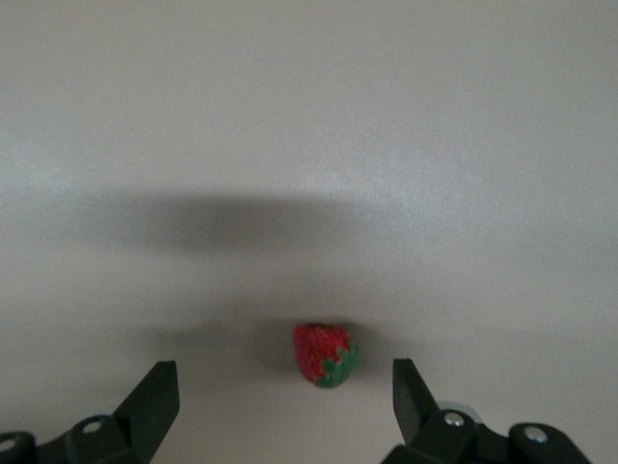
**Question:** Determine whether point (543, 363) is positioned at a distance of less than 28cm from the camera. Format: JSON
**Answer:** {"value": true}

**Question:** Roughly how far is point (358, 305) from point (555, 105) in the actual scene? Measure in centimeters. Format: JSON
**Answer:** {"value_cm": 14.6}

**Question:** I want the one farther from the camera, point (256, 448) or point (140, 445). Format: JSON
**Answer:** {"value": "point (256, 448)"}

**Question:** Judging from the image, how far is point (256, 448) from point (543, 363)? Measure in centimeters. Format: JSON
**Answer:** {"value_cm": 16.3}

**Question:** From the camera's point of view, is point (293, 276) or point (486, 449) farther away? Format: JSON
**Answer:** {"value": "point (293, 276)"}

**Question:** Where along the depth axis is point (555, 105), counting from the camera? Measure in centimeters. Format: JSON
**Answer:** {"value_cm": 19.4}

**Question:** What distance separates point (358, 305) from the camera? Measure in centimeters. Format: JSON
**Answer:** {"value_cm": 20.2}

